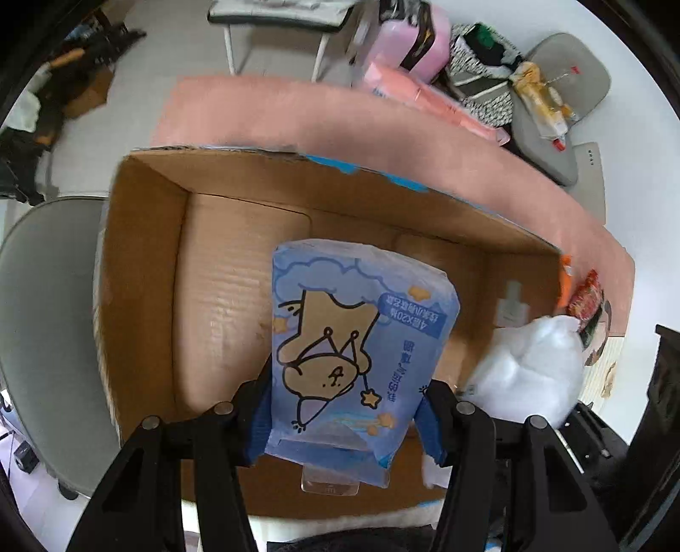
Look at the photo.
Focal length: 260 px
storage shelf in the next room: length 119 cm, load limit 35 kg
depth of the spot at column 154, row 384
The distance between the camera and the spot at column 154, row 384 comes out to 170 mm.
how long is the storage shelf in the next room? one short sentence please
the storage shelf is 119 cm long.
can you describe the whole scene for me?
a two-fingered black gripper is holding a light blue pack with a cartoon animal on it over an open cardboard box. the box sits on a pinkish surface, with a white plastic bag and some colourful packets on the right. around it there are grey seats, a pink bag and other clutter on a pale floor.
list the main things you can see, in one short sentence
there's a black gripper, a blue cartoon pack, a cardboard box, a white plastic bag, grey chairs, a pink bag and a few colourful packets.
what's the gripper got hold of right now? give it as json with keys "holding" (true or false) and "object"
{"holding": true, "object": "light blue pack with a cartoon animal on it"}
